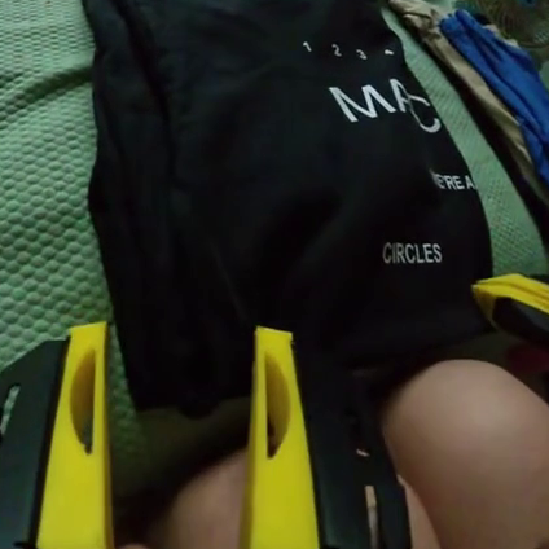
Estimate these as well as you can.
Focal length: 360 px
Tell me the distance from the viewpoint to point (212, 247). 9.8 inches
I'd like the distance from the camera to point (268, 237). 10.5 inches
Point (86, 113) — depth? 10.1 inches
Give the 3D distance separating point (268, 237) and point (299, 132). 4.4 inches
